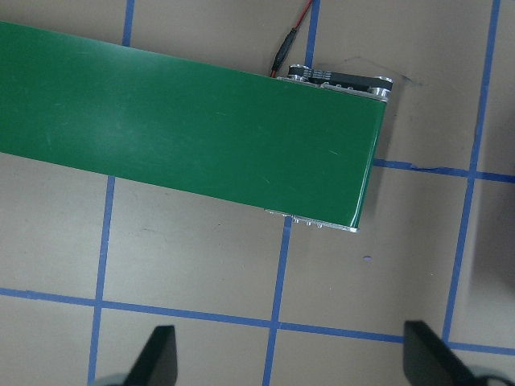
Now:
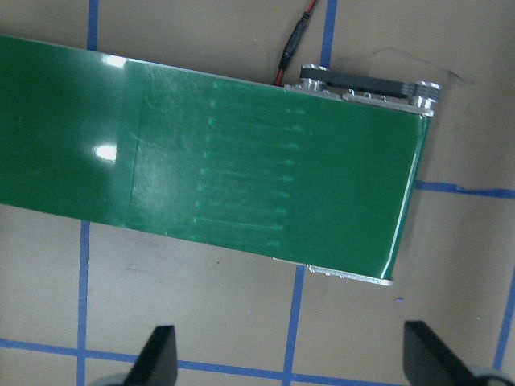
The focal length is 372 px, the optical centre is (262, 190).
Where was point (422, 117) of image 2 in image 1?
[379, 102]
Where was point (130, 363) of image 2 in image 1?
[140, 313]
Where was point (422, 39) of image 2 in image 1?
[381, 51]
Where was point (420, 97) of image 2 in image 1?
[378, 88]
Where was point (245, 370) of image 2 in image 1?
[238, 319]
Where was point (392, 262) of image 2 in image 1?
[358, 214]
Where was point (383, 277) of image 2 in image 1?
[352, 226]
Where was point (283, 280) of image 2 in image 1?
[272, 240]
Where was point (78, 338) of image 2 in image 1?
[96, 290]
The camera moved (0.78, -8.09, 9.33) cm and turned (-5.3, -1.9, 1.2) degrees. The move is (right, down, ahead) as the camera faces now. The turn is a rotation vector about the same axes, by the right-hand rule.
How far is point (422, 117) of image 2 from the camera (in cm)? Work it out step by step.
Same point in image 1: (379, 102)
Lens distortion: small
With the camera's turn undone = (379, 102) rotated by (5.3, 1.9, -1.2) degrees = (394, 61)
Disparity in y = 61 - 117 = -56 px
Pixels from centre = 61 - 190 = -129 px
Depth = (focal length * move down - pixels from centre * move ahead) / disparity = (372 * (-8.09) - (-129) * 9.33) / (-56) = (-3009.48 - (-1203.57)) / (-56) = -1805.91 / (-56) = 32.2 cm
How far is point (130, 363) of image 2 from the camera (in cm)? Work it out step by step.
Same point in image 1: (140, 313)
Lens distortion: small
With the camera's turn undone = (140, 313) rotated by (5.3, 1.9, -1.2) degrees = (159, 277)
Disparity in y = 277 - 363 = -86 px
Pixels from centre = 277 - 190 = 87 px
Depth = (focal length * move down - pixels from centre * move ahead) / disparity = (372 * (-8.09) - 87 * 9.33) / (-86) = (-3009.48 - 811.71) / (-86) = -3821.19 / (-86) = 44.4 cm
